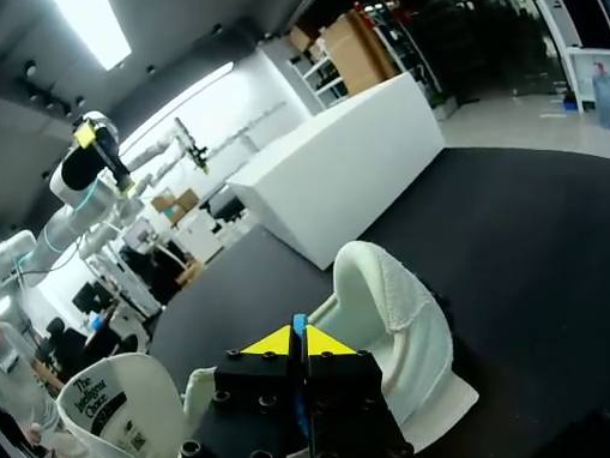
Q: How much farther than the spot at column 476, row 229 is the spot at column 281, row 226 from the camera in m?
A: The camera's distance to the spot at column 281, row 226 is greater than its distance to the spot at column 476, row 229 by 0.11m.
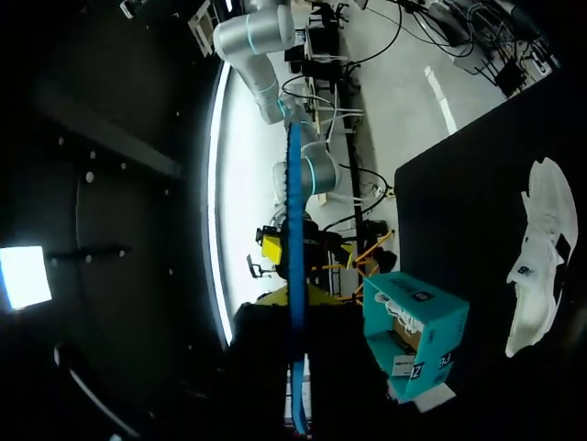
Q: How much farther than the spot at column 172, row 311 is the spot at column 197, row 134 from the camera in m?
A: The camera's distance to the spot at column 197, row 134 is greater than its distance to the spot at column 172, row 311 by 0.47m.
